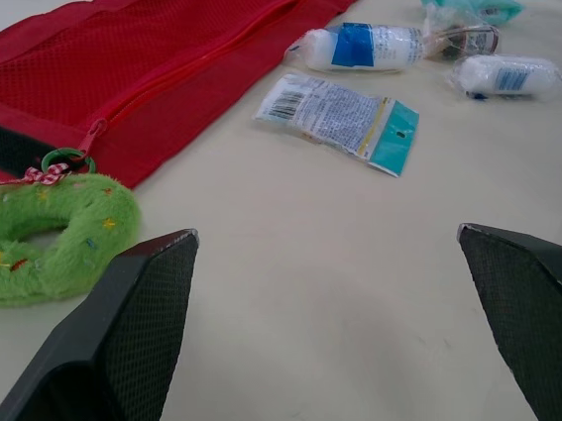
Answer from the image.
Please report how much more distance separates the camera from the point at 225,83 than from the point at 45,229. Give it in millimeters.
It's 99 millimetres farther away.

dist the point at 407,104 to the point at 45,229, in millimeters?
Approximately 230 millimetres.

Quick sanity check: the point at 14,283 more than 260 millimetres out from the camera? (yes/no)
no

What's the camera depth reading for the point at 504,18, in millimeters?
It's roughly 369 millimetres from the lens.

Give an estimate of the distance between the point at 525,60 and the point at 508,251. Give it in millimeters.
Estimated: 274 millimetres.

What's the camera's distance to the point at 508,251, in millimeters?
The depth is 78 millimetres.

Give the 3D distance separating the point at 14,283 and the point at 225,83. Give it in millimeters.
Roughly 177 millimetres in a straight line.

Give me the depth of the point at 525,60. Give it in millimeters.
That's 281 millimetres.

